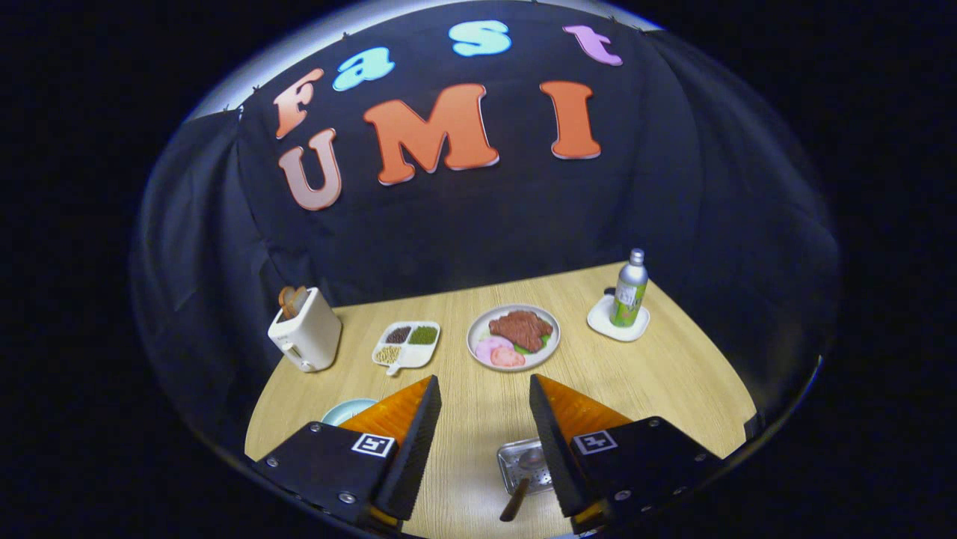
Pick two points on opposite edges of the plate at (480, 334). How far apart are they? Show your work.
True size ≈ 20.6 cm
Edge pixels: (466, 337), (559, 337)
Apparent size = 559 - 466 = 93 px
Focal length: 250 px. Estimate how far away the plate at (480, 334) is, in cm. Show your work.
Depth = focal length · true size / apparent size = 250 · 20.6 / 93 = 55.4 cm
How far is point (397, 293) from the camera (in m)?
0.90
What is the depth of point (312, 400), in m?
0.41
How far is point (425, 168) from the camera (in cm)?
61.4
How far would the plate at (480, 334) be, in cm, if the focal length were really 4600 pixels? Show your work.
Depth = focal length · true size / apparent size = 4600 · 20.6 / 93 = 1018.9 cm
